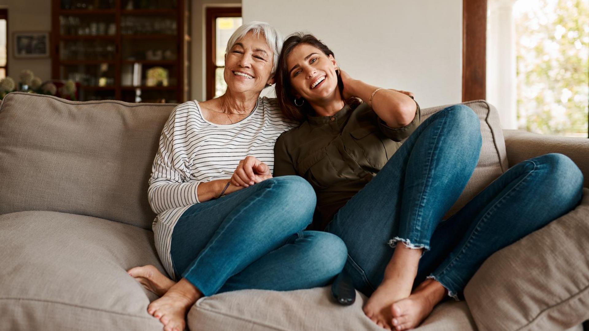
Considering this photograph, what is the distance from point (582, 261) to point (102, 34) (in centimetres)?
573

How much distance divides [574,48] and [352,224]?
6003 mm

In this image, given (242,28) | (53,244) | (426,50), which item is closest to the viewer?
(53,244)

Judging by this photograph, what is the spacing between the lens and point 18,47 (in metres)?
6.03

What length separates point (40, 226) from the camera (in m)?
1.27

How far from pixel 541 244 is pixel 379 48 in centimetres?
144

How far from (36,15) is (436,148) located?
6418 mm

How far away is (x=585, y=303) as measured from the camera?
3.02 feet

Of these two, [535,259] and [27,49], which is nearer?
[535,259]

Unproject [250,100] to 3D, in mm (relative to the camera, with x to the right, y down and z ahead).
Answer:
(-154, -227, 1622)

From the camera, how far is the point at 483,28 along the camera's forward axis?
2.33 meters

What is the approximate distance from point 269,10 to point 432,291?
1.59 meters

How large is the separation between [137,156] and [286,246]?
71 centimetres

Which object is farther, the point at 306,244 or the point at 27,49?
the point at 27,49

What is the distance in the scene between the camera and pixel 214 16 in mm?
5992

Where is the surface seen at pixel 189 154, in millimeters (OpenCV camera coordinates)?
(-328, -34, 1449)

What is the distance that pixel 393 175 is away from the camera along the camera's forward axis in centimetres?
122

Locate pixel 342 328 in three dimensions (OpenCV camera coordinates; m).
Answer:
(0.10, 0.34, 0.96)

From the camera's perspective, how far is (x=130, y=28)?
554 cm

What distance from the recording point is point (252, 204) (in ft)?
3.68

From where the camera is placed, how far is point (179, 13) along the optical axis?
543 centimetres

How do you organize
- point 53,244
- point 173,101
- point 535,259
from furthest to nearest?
point 173,101, point 53,244, point 535,259

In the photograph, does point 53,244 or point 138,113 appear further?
point 138,113
